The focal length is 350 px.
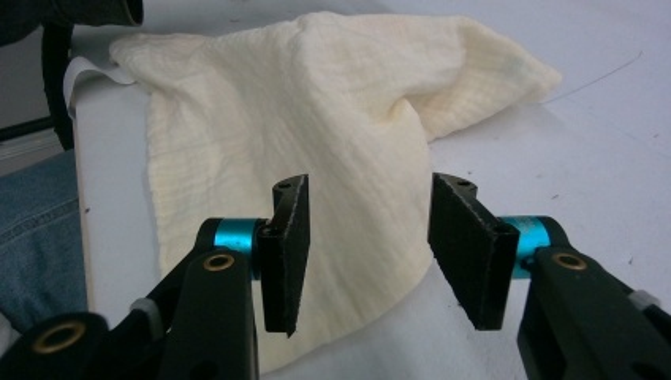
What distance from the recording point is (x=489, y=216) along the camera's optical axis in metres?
0.077

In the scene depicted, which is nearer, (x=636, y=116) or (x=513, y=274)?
(x=513, y=274)

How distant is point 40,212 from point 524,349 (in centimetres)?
36.9

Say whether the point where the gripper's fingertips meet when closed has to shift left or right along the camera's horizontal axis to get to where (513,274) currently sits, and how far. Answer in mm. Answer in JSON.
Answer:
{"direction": "right", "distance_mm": 31}

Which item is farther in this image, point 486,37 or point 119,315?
point 486,37

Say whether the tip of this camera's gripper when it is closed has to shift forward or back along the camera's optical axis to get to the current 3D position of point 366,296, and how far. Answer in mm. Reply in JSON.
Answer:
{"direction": "forward", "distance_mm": 37}

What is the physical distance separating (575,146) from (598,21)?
0.568 ft

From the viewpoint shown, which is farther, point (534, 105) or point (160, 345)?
point (534, 105)

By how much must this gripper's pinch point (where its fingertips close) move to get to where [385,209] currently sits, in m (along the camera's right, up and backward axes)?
(0.016, -0.003, -0.057)

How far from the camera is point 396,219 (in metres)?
0.170

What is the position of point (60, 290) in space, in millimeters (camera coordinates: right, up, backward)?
(-228, -84, -284)

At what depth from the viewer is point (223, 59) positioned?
0.779 feet

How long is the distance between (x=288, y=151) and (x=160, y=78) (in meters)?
0.130

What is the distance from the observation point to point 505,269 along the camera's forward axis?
0.072m

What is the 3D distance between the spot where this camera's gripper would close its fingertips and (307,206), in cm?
1.8

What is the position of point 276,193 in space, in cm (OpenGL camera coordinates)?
(-1.6, -0.1, -9.4)

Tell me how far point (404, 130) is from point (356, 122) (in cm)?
2.6

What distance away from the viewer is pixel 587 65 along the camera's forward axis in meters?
0.253

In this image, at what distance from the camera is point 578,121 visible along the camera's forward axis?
21.5cm

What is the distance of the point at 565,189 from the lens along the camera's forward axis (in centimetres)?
18.2

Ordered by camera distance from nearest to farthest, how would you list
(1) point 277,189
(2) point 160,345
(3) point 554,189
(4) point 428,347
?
(2) point 160,345
(1) point 277,189
(4) point 428,347
(3) point 554,189

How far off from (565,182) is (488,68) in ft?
0.262

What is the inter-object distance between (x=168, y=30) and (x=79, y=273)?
0.233 m

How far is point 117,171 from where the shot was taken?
0.688ft

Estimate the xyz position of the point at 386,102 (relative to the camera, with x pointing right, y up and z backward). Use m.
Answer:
(0.028, 0.047, -0.184)

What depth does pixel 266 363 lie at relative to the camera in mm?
135

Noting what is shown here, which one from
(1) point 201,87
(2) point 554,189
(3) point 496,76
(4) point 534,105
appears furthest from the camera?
(1) point 201,87
